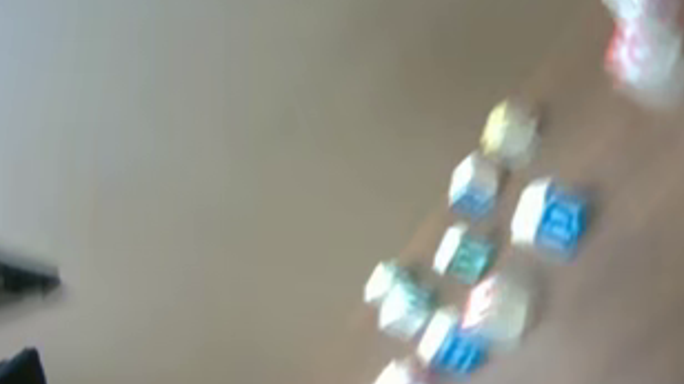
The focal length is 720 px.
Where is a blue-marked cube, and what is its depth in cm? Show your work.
Location: (549, 218)
Edge pixels: (518, 207), (585, 225)
Span in pixels = √((585 − 518)² + (225 − 207)²) = 69 px
Real span ≈ 4.3 cm
Depth = focal length × real span ÷ span in pixels = 720 × 4.3 ÷ 69 = 44.9 cm
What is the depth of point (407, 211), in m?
0.749
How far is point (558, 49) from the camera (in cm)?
62.8
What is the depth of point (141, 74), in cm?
67.9
